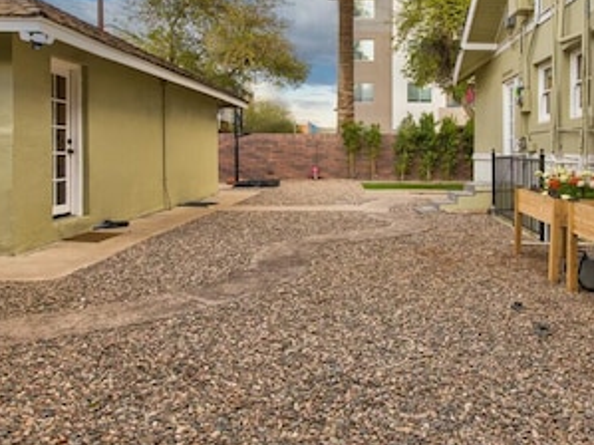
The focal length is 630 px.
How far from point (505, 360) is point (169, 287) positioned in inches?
122

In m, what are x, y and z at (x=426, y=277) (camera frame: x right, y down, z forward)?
(1.20, 0.49, 5.72)

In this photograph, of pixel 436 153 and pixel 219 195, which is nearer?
pixel 219 195

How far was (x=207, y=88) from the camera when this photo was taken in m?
13.0

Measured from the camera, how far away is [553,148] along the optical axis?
28.1 ft

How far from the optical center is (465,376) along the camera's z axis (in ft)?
10.8

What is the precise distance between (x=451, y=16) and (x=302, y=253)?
641 inches

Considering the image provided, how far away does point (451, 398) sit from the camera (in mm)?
3009

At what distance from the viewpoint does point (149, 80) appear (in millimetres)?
10976

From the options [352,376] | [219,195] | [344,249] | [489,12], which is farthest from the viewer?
[219,195]

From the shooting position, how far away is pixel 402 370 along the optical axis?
3414 millimetres

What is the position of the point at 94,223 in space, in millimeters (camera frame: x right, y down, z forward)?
(-2736, -31, 9089)

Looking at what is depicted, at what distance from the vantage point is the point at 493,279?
5527 millimetres

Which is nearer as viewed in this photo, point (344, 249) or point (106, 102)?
point (344, 249)

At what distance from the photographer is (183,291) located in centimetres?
546

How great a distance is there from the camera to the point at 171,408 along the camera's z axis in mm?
3054

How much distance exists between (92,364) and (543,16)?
815 centimetres

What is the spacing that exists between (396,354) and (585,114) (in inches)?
195

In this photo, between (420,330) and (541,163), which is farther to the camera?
(541,163)

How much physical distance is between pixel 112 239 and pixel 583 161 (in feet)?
19.6

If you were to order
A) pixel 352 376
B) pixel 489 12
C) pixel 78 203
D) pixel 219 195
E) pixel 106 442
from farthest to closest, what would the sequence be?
pixel 219 195 → pixel 489 12 → pixel 78 203 → pixel 352 376 → pixel 106 442

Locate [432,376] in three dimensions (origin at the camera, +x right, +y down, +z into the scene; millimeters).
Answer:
(716, 794, 3306)

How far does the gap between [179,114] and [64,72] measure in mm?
4354
